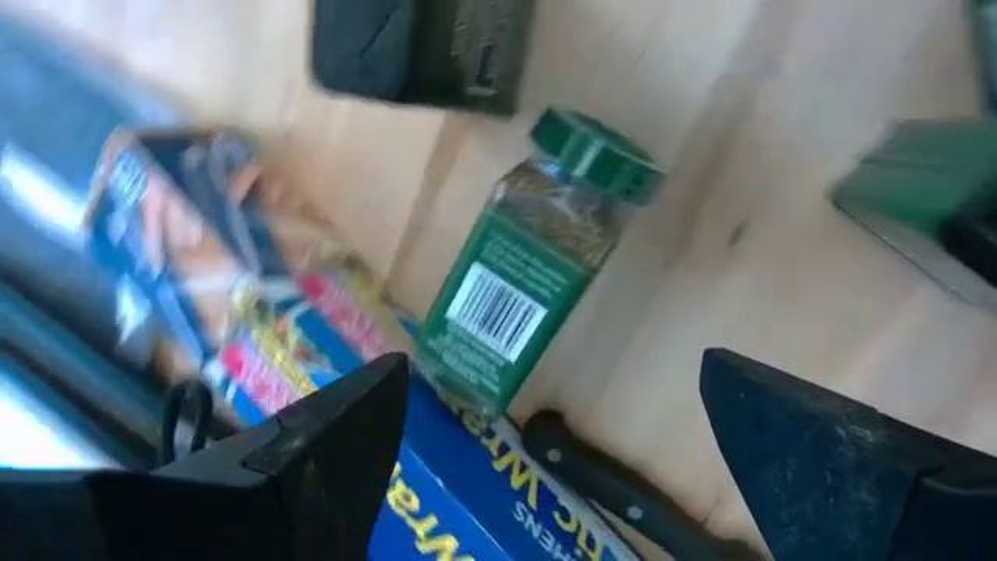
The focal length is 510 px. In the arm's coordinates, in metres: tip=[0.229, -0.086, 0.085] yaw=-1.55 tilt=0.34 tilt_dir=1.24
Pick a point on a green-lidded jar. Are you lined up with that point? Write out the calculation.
Green-lidded jar: pixel (549, 228)
Spot straight below the gripper: (606, 281)
Gap right in the image ~ -0.012 m
Gap up in the image ~ 0.025 m
Image right, in the arm's axes = (cos(yaw), sin(yaw)) = (cos(-1.55), sin(-1.55)) = (0.021, -1.000)
Image up, in the arm's axes = (-sin(yaw), cos(yaw)) = (1.000, 0.021)
Move = gap right * image right + gap up * image up = -0.012 * (0.021, -1.000) + 0.025 * (1.000, 0.021) = (0.025, 0.013) m
Goal = tip + move = (0.229, -0.086) + (0.025, 0.013) = (0.254, -0.073) m
Length of the move = sqrt(0.025**2 + 0.013**2) = 0.028 m
Lined up (within 0.02 m)? 0.028 >= 0.02, so no
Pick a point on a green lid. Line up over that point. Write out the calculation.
Green lid: pixel (597, 155)
Spot straight below the gripper: (606, 281)
Gap right in the image ~ 0.002 m
Gap up in the image ~ 0.047 m
Image right, in the arm's axes = (cos(yaw), sin(yaw)) = (cos(-1.55), sin(-1.55)) = (0.021, -1.000)
Image up, in the arm's axes = (-sin(yaw), cos(yaw)) = (1.000, 0.021)
Move = gap right * image right + gap up * image up = 0.002 * (0.021, -1.000) + 0.047 * (1.000, 0.021) = (0.047, -0.001) m
Goal = tip + move = (0.229, -0.086) + (0.047, -0.001) = (0.276, -0.087) m
Length of the move = sqrt(0.047**2 + (-0.001)**2) = 0.047 m
Lined up already (within 0.02 m)? 0.047 >= 0.02, so no
